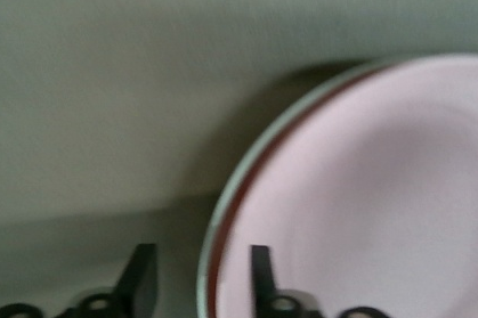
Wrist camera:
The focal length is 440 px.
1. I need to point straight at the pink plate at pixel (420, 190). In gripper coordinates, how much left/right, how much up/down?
right: 104 mm / up: 23 mm
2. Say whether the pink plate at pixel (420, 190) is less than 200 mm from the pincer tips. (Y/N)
Y
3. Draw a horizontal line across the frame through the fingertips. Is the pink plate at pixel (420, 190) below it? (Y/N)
N
